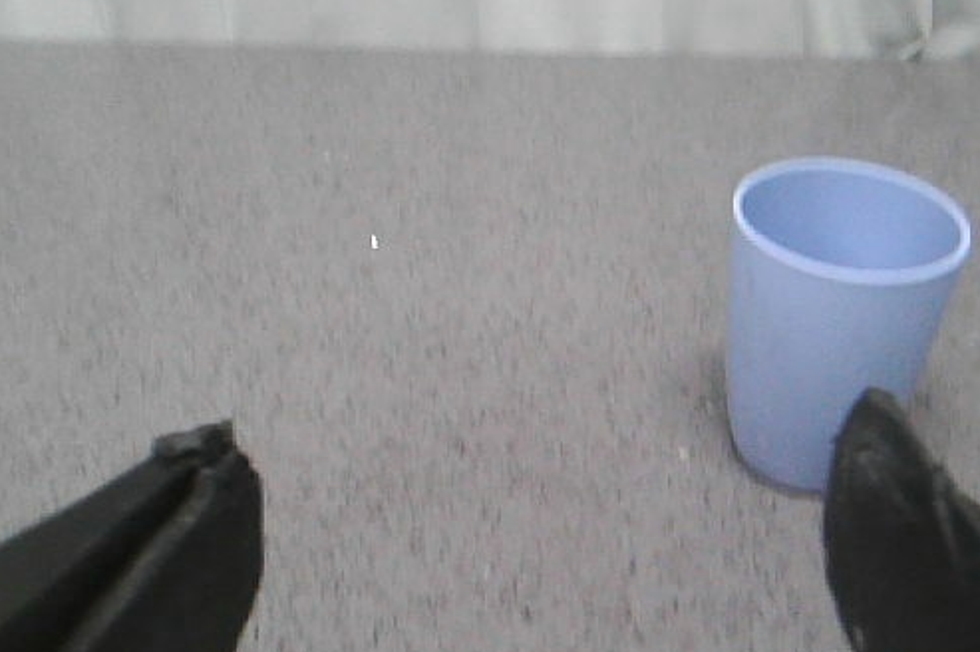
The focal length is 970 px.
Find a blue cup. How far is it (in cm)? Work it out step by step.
Pixel: (845, 317)
Opposite edges: (729, 321), (937, 330)
Span in the image = √((937 − 729)² + (330 − 321)²) = 208 px
Actual span ≈ 6.9 cm
Depth = focal length × actual span ÷ span in the image = 970 × 6.9 ÷ 208 = 32.2 cm
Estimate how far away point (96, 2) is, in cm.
72.5
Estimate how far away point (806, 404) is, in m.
0.339
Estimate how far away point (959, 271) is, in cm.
31.3
